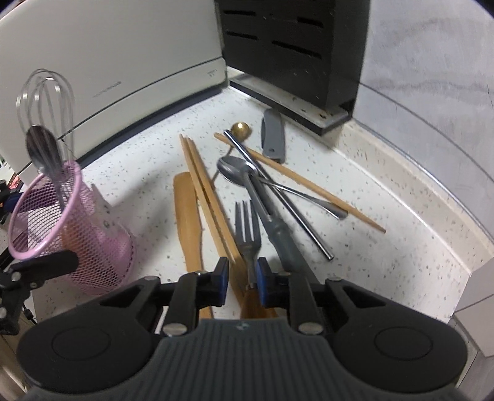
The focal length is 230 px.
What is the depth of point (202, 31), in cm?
26.2
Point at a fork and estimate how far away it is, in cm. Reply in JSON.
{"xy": [247, 241], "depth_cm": 19.7}
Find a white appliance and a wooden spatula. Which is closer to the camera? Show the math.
White appliance: pixel (129, 59), depth ≈ 23.2 cm
Wooden spatula: pixel (189, 229), depth ≈ 20.8 cm
Comparison: 20.8 < 23.2
Closer to the camera: wooden spatula
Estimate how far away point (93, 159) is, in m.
0.291
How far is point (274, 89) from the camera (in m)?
0.267
